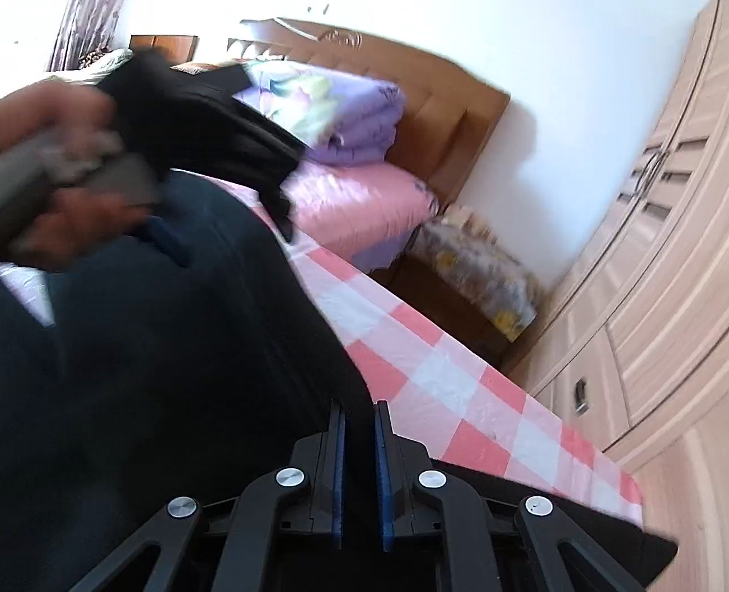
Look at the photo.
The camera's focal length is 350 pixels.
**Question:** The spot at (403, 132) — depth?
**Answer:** around 1442 mm

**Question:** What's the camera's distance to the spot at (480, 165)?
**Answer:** around 1512 mm

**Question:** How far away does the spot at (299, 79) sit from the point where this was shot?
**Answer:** around 1057 mm

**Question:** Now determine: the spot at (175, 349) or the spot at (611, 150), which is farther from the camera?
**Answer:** the spot at (611, 150)

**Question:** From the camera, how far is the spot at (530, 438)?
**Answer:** around 279 mm

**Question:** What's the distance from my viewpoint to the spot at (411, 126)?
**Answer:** around 1420 mm

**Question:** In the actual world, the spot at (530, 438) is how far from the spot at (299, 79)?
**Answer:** around 1262 mm

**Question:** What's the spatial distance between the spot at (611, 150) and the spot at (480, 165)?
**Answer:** around 663 mm

